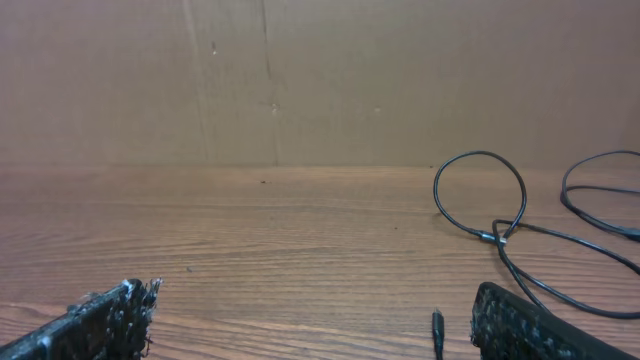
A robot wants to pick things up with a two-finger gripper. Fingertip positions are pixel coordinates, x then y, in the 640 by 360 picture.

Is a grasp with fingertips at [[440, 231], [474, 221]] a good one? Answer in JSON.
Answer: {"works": true}

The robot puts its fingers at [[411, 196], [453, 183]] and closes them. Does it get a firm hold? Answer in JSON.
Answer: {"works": false, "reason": "misses"}

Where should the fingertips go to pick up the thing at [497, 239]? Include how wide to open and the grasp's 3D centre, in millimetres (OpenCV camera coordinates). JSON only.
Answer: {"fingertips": [[462, 240], [504, 220]], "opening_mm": 82, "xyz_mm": [218, 67, 421]}

